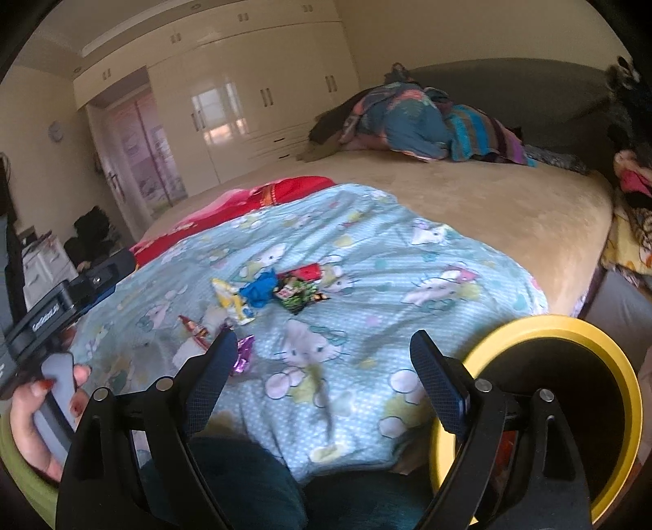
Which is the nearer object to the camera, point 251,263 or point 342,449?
point 342,449

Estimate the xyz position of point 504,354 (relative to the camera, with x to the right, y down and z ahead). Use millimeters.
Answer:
(198, 96, 210)

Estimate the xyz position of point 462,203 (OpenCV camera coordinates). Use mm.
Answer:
(358, -167, 564)

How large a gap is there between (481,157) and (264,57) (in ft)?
8.486

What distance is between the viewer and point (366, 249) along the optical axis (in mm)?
435

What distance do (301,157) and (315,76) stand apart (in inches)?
63.61

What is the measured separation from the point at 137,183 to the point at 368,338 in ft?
12.692

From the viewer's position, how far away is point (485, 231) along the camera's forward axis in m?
0.431

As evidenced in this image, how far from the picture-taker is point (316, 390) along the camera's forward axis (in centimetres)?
24.8

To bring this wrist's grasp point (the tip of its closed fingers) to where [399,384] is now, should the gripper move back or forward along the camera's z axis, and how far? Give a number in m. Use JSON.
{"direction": "forward", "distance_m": 0.096}

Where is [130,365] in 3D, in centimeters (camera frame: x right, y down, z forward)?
(-33.0, 16.6, 30.7)

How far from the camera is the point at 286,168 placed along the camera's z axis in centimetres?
151.6

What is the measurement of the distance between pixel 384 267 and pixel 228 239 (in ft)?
1.380

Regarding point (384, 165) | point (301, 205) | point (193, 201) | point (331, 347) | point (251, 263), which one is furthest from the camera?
point (193, 201)

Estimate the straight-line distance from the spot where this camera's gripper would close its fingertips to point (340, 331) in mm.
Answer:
183

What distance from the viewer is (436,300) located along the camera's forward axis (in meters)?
0.303

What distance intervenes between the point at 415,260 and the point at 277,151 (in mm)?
2698

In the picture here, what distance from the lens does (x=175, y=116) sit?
196.5cm

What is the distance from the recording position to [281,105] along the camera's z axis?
7.783 feet

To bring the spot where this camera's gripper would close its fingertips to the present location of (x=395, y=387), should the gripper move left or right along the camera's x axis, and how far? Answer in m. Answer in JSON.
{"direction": "right", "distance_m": 0.070}

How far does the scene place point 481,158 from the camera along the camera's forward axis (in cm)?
83.8

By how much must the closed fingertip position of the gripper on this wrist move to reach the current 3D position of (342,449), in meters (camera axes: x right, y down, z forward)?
(0.017, 0.144, 0.071)

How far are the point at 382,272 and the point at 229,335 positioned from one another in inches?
11.78

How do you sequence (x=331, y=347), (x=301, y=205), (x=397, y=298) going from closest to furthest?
1. (x=331, y=347)
2. (x=397, y=298)
3. (x=301, y=205)

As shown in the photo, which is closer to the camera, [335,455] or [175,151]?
[335,455]

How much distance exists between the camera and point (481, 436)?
48 millimetres

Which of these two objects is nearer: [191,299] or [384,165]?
[191,299]
